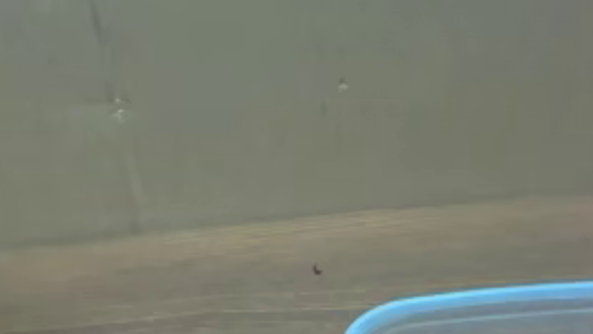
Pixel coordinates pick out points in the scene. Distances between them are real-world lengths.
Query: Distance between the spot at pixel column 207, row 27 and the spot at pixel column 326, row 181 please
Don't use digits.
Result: one hundred sixty-three millimetres
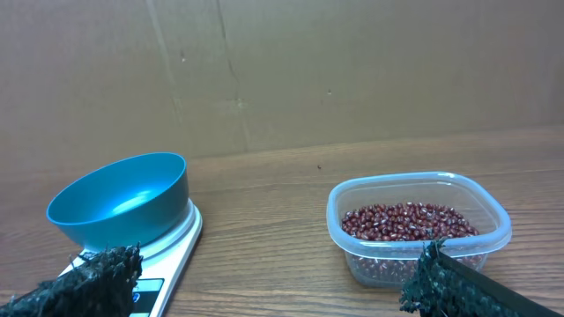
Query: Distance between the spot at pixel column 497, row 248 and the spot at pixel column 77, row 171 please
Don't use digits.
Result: eight hundred forty-two millimetres
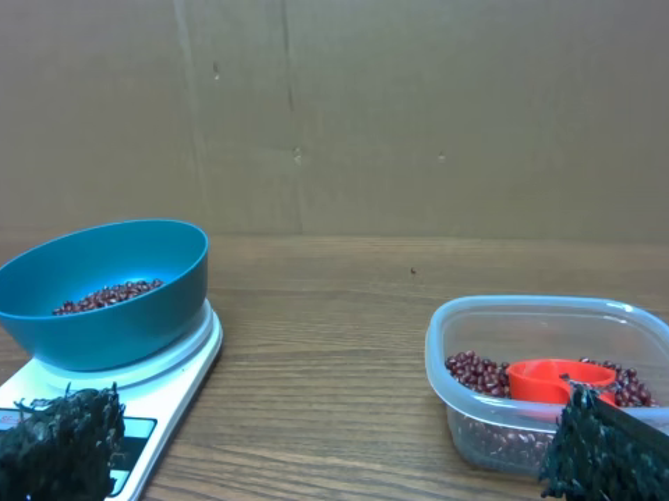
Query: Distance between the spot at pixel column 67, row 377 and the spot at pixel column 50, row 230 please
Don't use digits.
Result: four hundred eighty-four millimetres
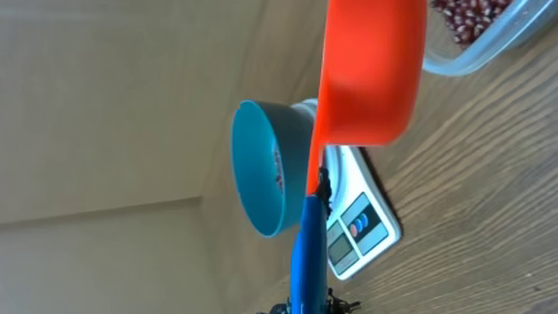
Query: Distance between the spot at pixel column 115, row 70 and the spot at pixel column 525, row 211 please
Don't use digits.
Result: six hundred forty-three millimetres
